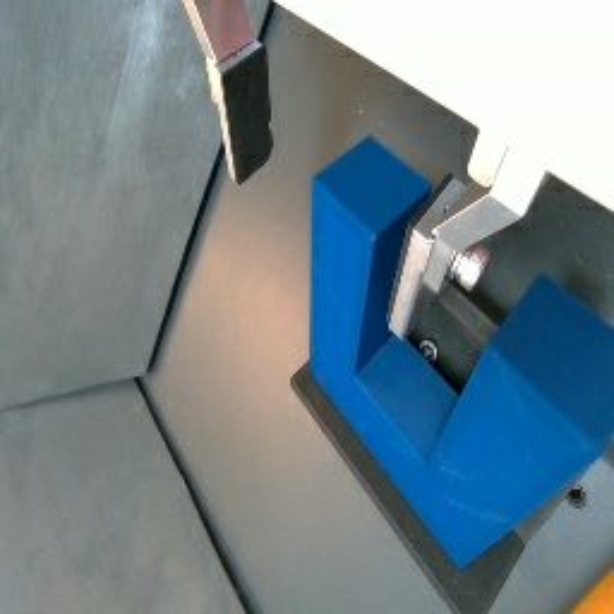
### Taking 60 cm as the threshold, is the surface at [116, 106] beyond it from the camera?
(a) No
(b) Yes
a

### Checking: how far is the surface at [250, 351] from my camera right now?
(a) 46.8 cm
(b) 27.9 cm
b

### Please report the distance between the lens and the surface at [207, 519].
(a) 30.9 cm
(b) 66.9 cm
a

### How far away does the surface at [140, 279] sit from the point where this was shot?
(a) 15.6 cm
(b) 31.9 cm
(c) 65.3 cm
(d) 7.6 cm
b

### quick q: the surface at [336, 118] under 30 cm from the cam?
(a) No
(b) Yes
b

